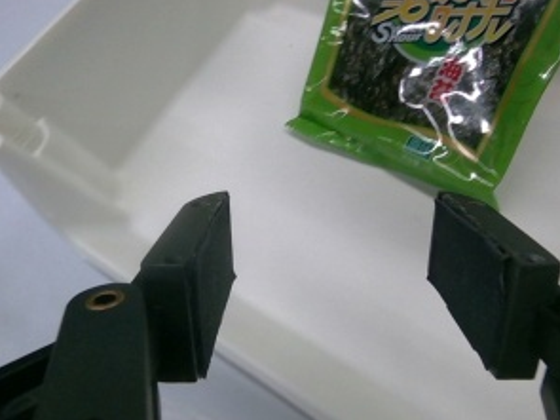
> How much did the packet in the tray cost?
The photo doesn't show a price, so I can't tell.
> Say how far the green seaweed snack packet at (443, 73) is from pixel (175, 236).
roughly 6 inches
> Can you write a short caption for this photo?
A gripper's two black jaws are open above a white tray holding a green snack packet.
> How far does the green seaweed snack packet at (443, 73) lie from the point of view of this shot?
Somewhere near 7 inches.
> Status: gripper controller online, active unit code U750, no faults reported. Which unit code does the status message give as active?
U750
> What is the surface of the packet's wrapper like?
Shiny and slightly crinkled
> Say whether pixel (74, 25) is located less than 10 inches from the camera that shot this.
yes
